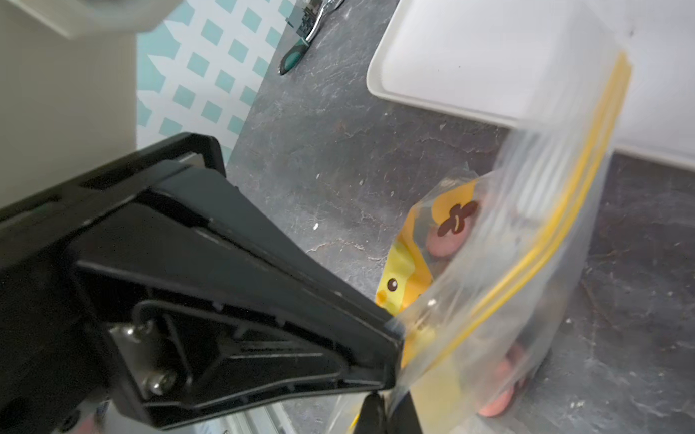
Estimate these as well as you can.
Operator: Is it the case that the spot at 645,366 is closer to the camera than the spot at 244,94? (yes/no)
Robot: Yes.
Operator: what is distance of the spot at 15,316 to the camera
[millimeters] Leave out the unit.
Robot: 82
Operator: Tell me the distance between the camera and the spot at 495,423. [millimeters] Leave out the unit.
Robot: 179
